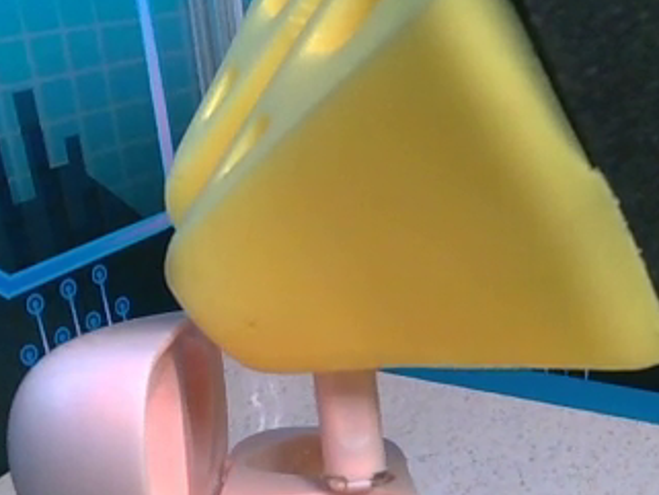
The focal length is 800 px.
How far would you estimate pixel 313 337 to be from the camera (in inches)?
2.70

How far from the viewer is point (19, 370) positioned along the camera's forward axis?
657 mm

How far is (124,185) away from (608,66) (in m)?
0.72

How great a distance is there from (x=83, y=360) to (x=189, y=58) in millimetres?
772

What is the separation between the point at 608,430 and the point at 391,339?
2.039ft

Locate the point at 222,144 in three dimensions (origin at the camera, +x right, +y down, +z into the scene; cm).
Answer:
(-1.0, -1.0, 7.8)

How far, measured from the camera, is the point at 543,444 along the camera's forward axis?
24.42 inches

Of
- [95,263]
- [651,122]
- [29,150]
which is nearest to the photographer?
[651,122]

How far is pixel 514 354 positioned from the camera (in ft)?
0.20

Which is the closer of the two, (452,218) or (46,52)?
(452,218)

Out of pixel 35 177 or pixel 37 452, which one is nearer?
pixel 37 452

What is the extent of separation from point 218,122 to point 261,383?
69.7 centimetres

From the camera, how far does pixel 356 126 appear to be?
5.3 centimetres

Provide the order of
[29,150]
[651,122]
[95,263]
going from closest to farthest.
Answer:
[651,122] → [29,150] → [95,263]

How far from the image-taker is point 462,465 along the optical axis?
60.5cm

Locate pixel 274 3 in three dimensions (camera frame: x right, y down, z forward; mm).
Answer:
(-6, -27, 89)

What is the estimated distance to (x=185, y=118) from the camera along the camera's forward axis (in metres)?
0.80

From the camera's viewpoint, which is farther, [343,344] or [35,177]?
[35,177]

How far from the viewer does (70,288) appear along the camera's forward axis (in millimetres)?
696

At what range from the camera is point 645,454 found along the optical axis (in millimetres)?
596

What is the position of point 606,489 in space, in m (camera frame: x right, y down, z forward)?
(0.197, 0.172, 0.560)
